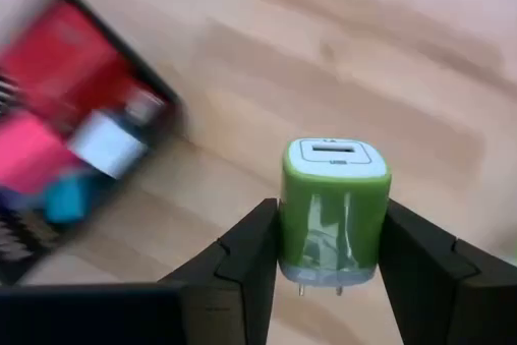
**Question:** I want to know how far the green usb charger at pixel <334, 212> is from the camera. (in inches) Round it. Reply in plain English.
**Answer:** The green usb charger at pixel <334, 212> is at a depth of 3 inches.

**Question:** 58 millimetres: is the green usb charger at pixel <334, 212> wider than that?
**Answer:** no

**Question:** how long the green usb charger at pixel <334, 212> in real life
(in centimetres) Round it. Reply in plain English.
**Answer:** In real life, the green usb charger at pixel <334, 212> is about 4 centimetres long.

